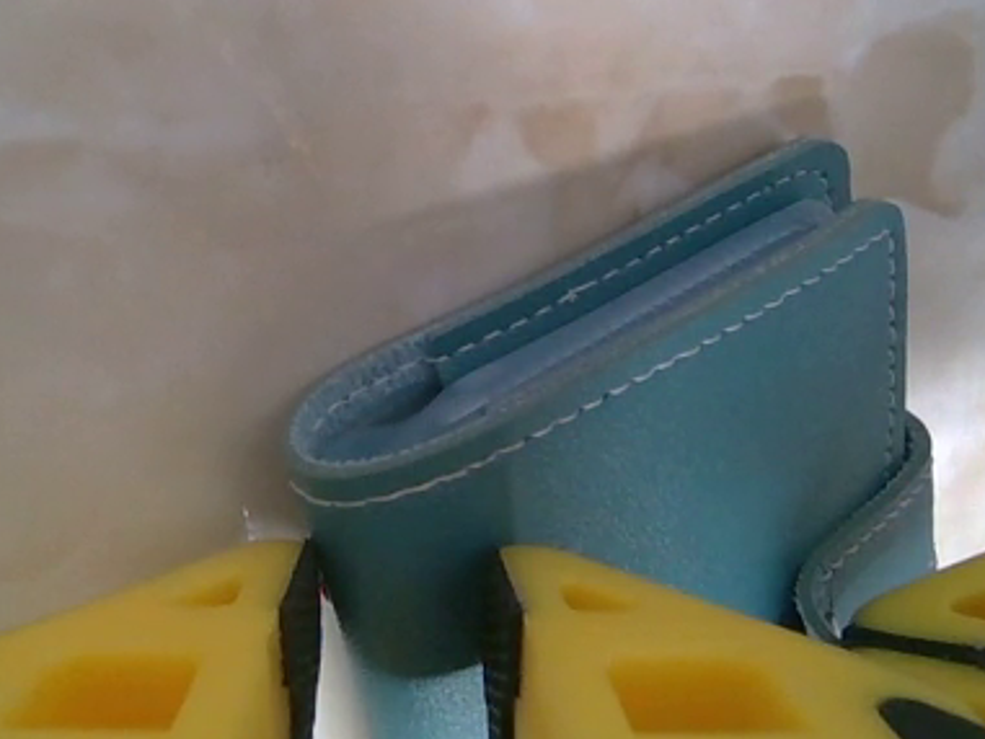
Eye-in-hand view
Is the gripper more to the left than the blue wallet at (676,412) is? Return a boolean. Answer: true
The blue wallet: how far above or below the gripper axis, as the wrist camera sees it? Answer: 1.2 centimetres up
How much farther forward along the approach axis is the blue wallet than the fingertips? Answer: 1.2 centimetres
